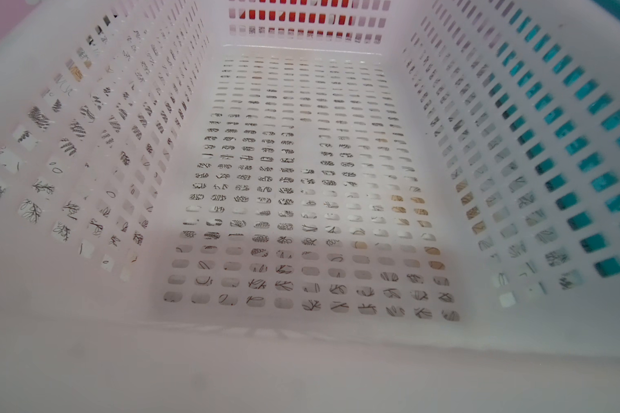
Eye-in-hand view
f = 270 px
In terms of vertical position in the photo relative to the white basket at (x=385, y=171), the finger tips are further down.
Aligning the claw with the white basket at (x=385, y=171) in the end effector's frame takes 0.091 metres to the right and 0.021 metres up.
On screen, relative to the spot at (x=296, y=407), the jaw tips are higher.
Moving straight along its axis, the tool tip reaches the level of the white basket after 0.138 metres.
